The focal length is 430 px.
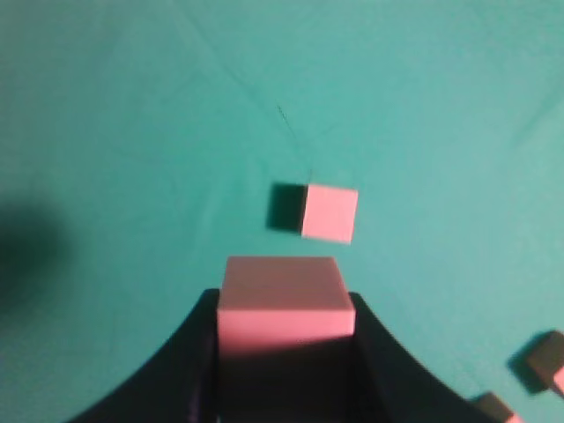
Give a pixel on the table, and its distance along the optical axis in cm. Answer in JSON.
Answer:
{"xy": [131, 106], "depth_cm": 28.2}

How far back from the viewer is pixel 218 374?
100 mm

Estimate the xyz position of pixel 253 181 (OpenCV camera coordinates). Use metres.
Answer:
(-0.020, -0.009, 0.286)

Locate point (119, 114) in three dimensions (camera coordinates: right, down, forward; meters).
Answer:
(-0.106, -0.053, 0.281)

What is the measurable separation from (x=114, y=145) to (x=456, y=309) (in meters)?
0.253

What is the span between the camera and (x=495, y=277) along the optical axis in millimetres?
298

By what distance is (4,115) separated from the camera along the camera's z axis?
0.276 meters

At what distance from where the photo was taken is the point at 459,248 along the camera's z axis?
0.296 metres

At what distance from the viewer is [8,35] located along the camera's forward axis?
0.909 ft

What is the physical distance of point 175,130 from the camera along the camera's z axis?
0.284 m

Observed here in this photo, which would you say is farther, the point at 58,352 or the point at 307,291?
the point at 58,352

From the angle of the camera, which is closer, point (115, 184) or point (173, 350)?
point (173, 350)

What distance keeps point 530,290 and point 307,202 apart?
6.68 inches

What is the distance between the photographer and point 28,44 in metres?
0.278

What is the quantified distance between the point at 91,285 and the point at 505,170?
286mm

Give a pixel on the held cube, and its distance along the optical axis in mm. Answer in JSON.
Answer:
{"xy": [284, 300], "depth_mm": 97}

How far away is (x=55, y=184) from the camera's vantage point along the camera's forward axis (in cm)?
27.8

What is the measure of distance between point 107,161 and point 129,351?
12.4 centimetres
